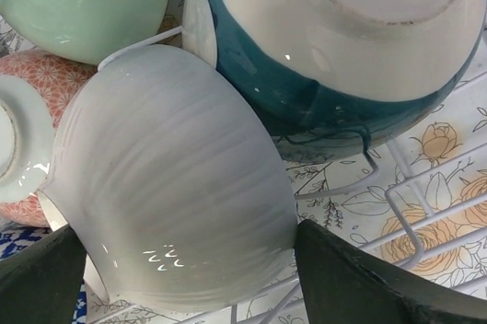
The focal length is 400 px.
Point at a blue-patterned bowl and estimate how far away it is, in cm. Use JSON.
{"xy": [341, 43], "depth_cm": 11.7}
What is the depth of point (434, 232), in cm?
21.5
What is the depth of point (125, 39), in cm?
17.6
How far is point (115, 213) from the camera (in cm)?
12.7
